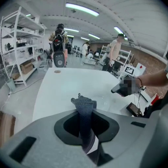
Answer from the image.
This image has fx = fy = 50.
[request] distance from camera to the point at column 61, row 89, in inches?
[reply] 10.4in
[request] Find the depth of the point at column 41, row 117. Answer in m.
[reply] 0.129m
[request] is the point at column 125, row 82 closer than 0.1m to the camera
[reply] nope
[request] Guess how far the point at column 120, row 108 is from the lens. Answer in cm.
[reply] 27.0cm
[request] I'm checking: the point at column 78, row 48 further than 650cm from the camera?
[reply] nope
